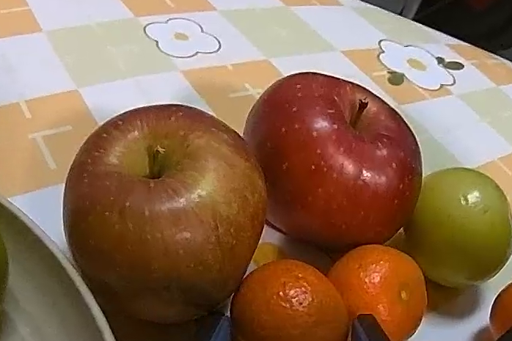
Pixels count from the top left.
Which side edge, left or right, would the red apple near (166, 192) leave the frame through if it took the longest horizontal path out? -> Right.
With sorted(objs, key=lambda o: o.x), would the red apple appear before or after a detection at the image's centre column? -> Before.
